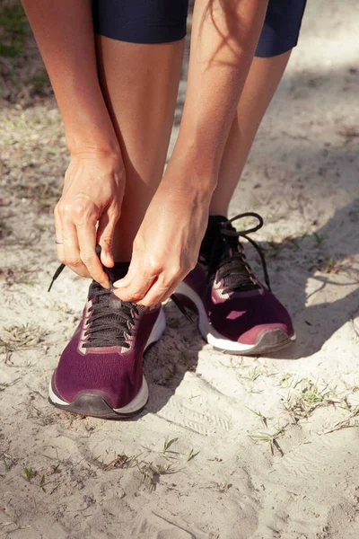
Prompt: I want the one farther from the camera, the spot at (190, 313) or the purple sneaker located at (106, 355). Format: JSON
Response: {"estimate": "spot at (190, 313)"}

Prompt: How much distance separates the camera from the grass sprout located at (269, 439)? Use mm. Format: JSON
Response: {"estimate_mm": 1050}

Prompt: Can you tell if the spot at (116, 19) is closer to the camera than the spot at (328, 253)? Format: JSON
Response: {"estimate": true}

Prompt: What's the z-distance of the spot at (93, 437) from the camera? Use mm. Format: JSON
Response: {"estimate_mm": 1050}

